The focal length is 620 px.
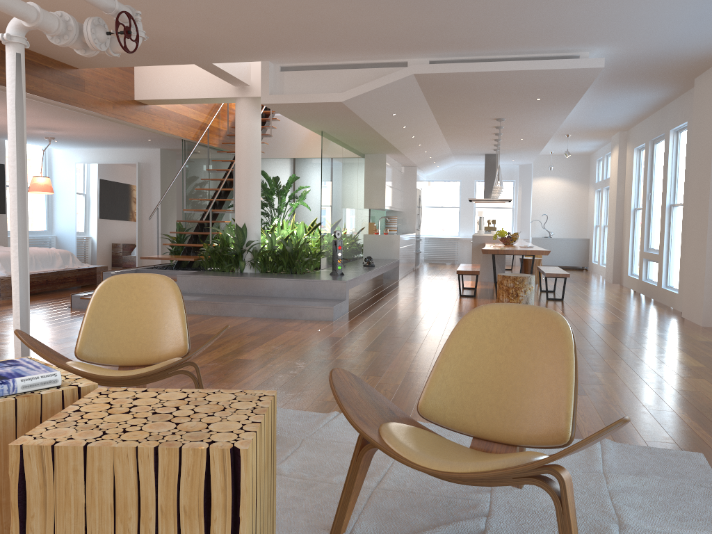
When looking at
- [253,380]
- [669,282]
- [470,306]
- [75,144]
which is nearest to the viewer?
[253,380]

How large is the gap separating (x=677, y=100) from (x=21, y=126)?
7587mm

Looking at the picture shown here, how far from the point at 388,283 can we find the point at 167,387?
22.8ft

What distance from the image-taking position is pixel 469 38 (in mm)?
5573

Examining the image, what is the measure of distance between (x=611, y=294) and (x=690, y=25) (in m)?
5.02

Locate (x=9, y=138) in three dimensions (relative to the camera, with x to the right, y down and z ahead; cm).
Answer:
(-217, -81, 387)

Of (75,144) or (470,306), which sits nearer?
(470,306)

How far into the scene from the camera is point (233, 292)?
7.27m

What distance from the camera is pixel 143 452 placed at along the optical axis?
141cm

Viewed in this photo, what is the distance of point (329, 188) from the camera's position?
8.81 meters

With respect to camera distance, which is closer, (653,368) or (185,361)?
(185,361)

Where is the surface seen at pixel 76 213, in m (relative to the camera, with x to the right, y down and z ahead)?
(-5.37, -1.02, 11.84)

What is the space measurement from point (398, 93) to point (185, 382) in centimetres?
416

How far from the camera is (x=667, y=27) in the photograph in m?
5.17

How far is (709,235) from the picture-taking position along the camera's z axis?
6398 millimetres

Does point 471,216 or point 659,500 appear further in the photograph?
point 471,216

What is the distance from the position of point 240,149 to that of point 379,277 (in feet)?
13.2

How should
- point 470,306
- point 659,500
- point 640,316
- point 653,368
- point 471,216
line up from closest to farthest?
point 659,500
point 653,368
point 640,316
point 470,306
point 471,216

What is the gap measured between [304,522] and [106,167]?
1092 cm

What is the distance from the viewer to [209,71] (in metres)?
6.95

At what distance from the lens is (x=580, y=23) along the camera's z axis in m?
5.10

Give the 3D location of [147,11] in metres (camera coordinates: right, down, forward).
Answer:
(-1.69, -2.06, 4.98)

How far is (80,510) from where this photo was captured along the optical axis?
1.42 m
